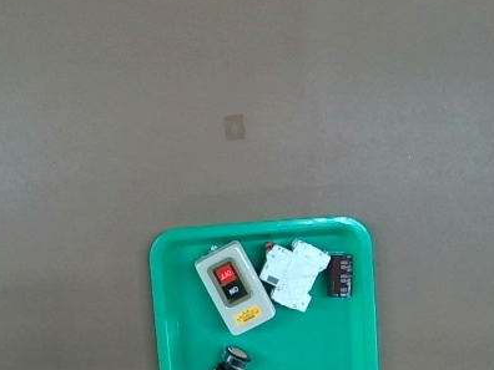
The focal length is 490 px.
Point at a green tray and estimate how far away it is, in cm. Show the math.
Position in the image: (313, 366)
Edge pixels: (159, 362), (376, 347)
Span in pixels = √((376 − 159)² + (362 − 347)²) = 218 px
Physical span ≈ 26.3 cm
Depth = focal length × physical span ÷ span in pixels = 490 × 26.3 ÷ 218 = 59.1 cm
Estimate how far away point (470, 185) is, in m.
0.584
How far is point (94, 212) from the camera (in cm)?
60.1
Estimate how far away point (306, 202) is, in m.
0.592
